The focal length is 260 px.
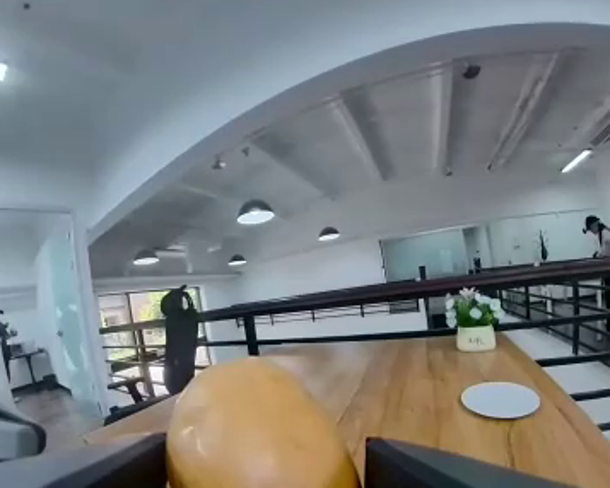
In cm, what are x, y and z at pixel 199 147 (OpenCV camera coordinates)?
(-73.6, -72.7, 179.4)

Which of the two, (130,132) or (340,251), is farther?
(340,251)

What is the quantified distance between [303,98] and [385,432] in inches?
67.25

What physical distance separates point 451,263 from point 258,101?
6.018m

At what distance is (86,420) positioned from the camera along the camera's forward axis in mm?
1811

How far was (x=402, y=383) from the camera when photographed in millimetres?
580

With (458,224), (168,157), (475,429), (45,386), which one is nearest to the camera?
(475,429)

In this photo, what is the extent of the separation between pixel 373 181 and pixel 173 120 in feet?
18.155

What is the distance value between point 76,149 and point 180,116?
6.353 feet

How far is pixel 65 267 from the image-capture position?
2.308m

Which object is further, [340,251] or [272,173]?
[340,251]

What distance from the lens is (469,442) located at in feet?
0.979

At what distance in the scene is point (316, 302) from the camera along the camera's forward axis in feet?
4.369

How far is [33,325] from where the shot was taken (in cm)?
325.1

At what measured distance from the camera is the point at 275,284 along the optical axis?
726.9 centimetres

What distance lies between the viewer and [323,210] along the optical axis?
7188mm

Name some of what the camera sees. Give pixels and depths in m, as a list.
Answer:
- green plant [475,316]: 0.713 m

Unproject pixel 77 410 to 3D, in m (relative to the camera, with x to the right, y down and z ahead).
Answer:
(-2.970, 2.023, 2.090)
